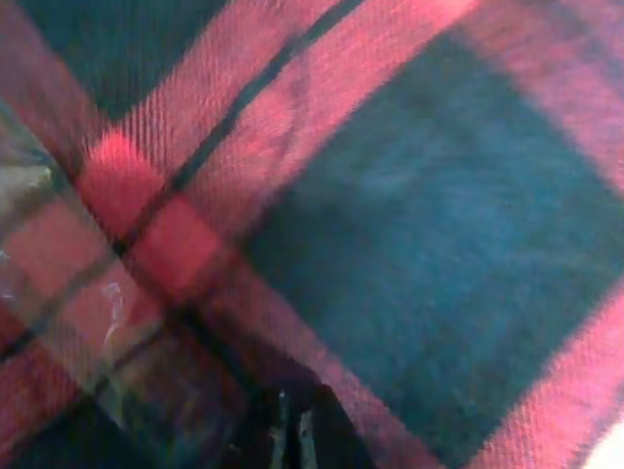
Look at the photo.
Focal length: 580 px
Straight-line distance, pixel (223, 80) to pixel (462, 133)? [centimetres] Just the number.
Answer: 5.4
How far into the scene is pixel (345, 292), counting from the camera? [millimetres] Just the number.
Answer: 120
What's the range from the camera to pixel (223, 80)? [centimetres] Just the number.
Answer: 12.1
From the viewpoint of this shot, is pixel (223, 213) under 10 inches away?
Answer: yes
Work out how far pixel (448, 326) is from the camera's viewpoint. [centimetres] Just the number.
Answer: 12.2
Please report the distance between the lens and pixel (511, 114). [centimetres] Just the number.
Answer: 13.1
